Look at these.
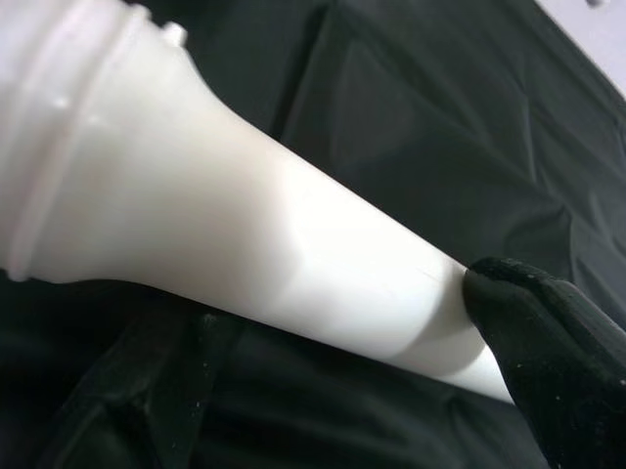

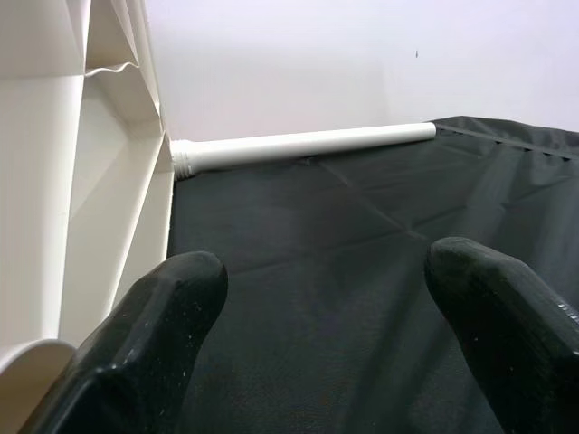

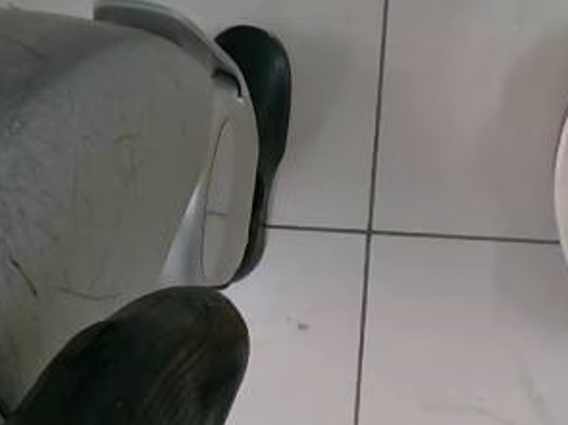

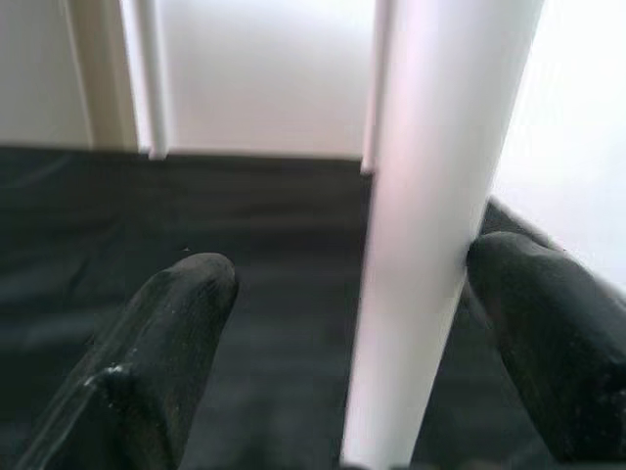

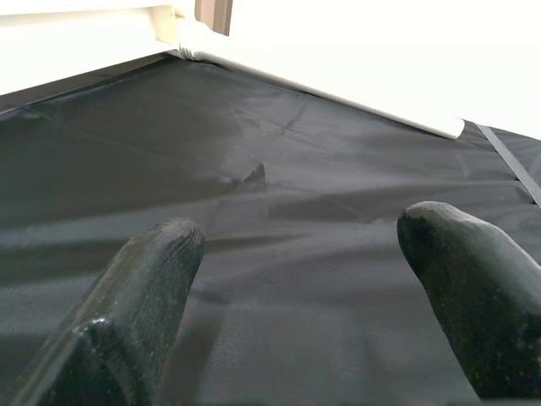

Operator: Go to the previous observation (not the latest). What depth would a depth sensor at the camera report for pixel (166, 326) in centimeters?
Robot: ~6.4 cm.
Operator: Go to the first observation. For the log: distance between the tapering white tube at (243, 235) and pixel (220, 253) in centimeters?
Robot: ~0.5 cm.
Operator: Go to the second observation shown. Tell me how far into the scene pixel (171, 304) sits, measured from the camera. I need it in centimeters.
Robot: ~7.0 cm.
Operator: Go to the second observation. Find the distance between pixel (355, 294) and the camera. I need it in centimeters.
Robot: ~26.2 cm.
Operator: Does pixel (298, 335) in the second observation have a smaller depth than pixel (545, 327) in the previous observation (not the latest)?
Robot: Nope.
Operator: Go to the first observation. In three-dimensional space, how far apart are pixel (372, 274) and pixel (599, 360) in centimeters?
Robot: ~3.9 cm.
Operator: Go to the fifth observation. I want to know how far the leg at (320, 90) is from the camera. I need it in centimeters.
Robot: ~46.4 cm.
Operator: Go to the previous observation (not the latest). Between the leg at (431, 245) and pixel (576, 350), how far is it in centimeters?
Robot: ~4.0 cm.
